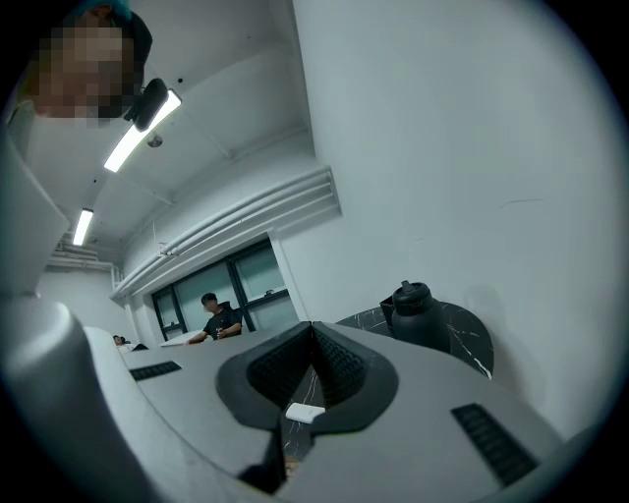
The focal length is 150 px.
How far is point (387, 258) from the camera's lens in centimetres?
100.7

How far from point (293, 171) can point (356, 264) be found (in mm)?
1518

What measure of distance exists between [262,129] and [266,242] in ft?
5.768

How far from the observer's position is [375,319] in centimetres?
67.2

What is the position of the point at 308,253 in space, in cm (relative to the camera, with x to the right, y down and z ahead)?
(-6.6, 4.8, 190.2)

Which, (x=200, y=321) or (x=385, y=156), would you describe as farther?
(x=200, y=321)

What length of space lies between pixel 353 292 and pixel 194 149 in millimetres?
3098

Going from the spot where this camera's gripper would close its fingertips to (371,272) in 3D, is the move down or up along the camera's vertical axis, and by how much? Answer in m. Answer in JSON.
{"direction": "down", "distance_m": 0.192}

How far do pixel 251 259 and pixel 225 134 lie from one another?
77.82 inches

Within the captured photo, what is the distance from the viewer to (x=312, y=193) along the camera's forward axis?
1.887 m

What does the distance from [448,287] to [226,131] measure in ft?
9.300

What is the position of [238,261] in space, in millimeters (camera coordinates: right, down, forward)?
(-1236, 192, 2294)

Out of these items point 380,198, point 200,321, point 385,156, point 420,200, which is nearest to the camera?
point 420,200

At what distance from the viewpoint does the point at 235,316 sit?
1.716 m

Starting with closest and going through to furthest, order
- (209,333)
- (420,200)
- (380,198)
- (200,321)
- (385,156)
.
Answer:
(420,200)
(385,156)
(380,198)
(209,333)
(200,321)

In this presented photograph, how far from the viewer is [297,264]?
190.6cm

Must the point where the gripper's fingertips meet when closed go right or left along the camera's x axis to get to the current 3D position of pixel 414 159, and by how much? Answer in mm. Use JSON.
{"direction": "right", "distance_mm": 375}

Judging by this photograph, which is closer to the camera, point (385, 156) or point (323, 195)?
point (385, 156)

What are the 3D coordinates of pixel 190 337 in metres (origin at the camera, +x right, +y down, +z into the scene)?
(-1.713, 1.218, 1.531)

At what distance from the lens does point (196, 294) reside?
231.0cm

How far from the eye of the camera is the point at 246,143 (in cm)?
194.9

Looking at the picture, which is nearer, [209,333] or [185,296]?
[209,333]

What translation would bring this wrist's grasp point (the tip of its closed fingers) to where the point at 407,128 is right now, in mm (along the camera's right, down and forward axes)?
(335, -480, 271)

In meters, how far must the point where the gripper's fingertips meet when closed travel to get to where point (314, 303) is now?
1.859

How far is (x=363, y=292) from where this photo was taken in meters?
1.803

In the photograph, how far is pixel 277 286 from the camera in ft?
7.259

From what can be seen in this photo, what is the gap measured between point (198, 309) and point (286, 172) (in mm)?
2895
